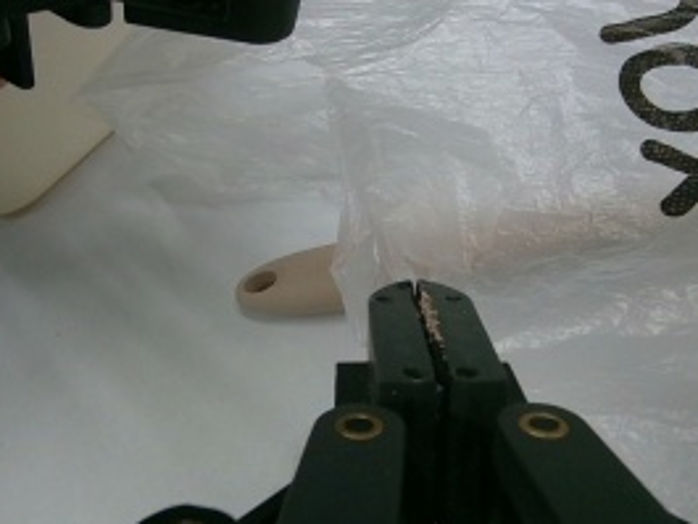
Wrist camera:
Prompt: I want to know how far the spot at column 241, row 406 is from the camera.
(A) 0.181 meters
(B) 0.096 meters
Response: (A)

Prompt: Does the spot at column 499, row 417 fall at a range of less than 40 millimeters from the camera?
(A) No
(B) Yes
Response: (A)

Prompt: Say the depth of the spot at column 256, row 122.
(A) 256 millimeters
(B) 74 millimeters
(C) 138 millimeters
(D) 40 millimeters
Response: (A)

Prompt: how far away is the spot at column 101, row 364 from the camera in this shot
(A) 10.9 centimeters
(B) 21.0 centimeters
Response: (B)

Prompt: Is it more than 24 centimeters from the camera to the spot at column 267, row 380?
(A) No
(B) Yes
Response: (A)

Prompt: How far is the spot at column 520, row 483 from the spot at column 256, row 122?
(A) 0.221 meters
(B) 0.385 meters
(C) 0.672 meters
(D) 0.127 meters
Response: (A)

